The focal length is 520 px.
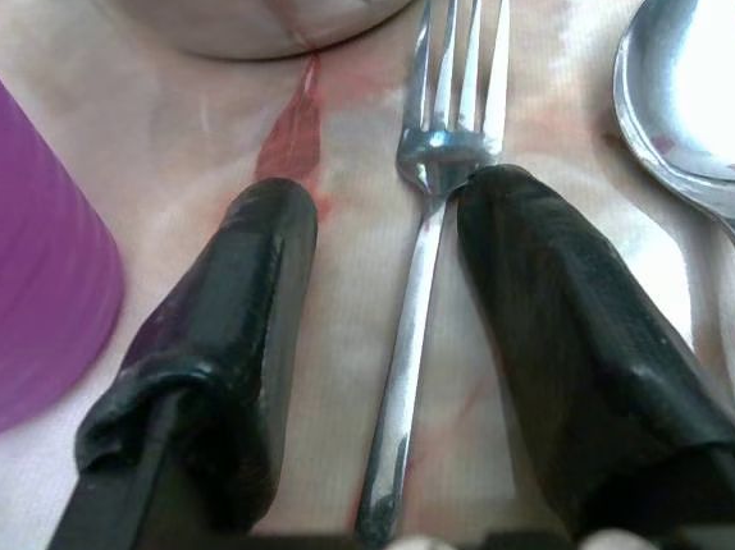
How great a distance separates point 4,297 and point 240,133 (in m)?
0.067

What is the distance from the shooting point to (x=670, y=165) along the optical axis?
0.319 ft

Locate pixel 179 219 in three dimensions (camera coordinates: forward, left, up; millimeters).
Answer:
(116, 43, 13)

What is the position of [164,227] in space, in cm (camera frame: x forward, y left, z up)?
(11.6, 4.6, 1.1)

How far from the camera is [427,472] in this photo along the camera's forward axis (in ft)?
0.273

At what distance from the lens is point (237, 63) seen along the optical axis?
0.448ft

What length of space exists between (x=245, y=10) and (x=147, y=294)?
68mm

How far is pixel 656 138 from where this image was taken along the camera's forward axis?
10.0 cm

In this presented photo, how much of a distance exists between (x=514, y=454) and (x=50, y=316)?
8.1 centimetres

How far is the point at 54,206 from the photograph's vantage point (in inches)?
3.37

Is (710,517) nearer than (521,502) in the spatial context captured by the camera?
Yes

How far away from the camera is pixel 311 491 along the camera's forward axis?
0.275 feet

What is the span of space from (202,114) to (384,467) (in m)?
0.098

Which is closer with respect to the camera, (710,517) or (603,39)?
(710,517)

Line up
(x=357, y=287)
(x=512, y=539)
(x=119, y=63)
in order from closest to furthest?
(x=512, y=539) → (x=357, y=287) → (x=119, y=63)

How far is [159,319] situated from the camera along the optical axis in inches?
2.46

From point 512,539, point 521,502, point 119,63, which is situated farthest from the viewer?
point 119,63

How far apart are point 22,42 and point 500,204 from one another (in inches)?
6.22

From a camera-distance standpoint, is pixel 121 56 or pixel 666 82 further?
pixel 121 56

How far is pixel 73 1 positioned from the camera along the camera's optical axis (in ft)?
0.524

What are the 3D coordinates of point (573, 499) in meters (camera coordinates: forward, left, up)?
(0.064, -0.026, -0.029)

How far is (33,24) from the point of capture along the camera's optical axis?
15.8 centimetres

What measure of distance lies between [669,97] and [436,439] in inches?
3.29
